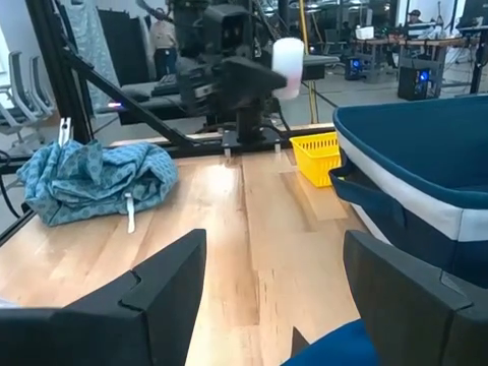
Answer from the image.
Would rotating the camera to the right push the dark blue cloth seen at (344, 349) further from the centre of view?
(A) yes
(B) no
(B)
Imagine wiping the image blank with a sideways stroke beginning at the left border. Does the dark blue cloth seen at (344, 349) vanish ahead of the centre point?
(A) no
(B) yes
(A)
Could the gripper sweep through the whole right half of the photo and hit the part of the navy tub seen at (466, 198)?
(A) yes
(B) no
(A)
